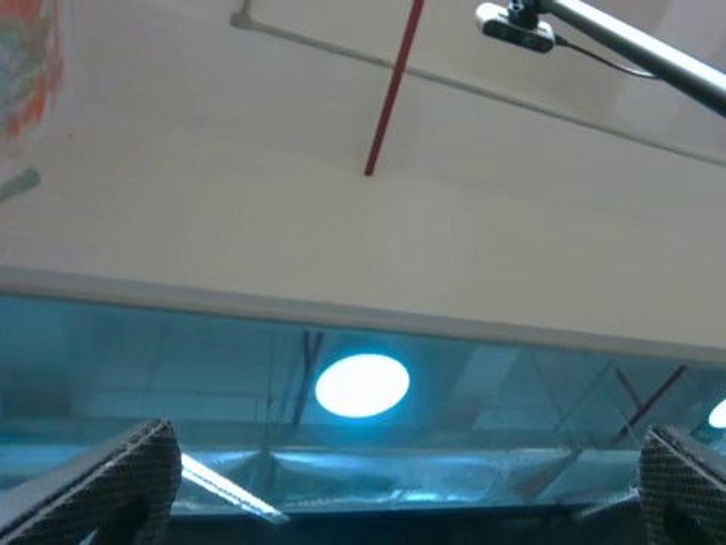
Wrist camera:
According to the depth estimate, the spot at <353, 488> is 2.87 metres from the camera.
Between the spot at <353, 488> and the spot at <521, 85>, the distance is 2.33 metres.
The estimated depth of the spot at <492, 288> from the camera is 1.53 metres.
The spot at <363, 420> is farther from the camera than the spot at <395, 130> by 0.74 metres.
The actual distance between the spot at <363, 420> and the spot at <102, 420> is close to 1.26 metres.
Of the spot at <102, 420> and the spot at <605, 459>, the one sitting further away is the spot at <605, 459>.
